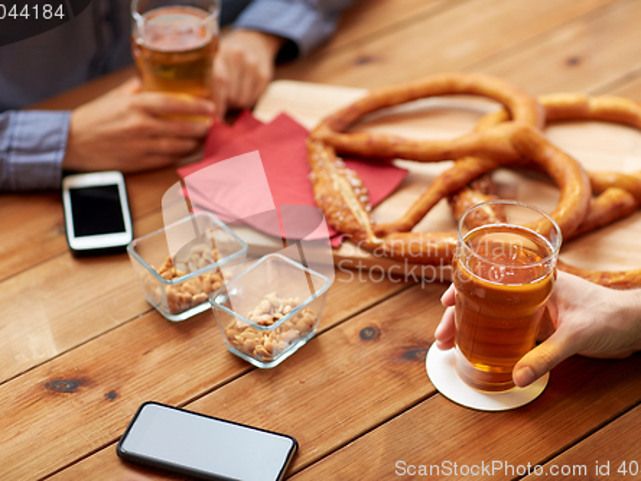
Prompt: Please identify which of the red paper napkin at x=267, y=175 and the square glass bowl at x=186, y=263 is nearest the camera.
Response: square glass bowl

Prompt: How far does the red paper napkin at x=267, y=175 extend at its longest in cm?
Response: 23.9

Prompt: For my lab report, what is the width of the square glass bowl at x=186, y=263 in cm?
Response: 8.4

